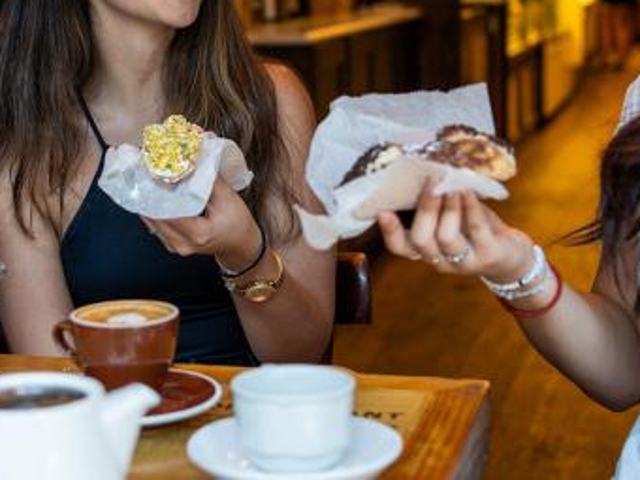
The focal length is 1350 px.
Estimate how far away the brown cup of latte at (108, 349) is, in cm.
120.4
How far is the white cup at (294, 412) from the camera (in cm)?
99.4
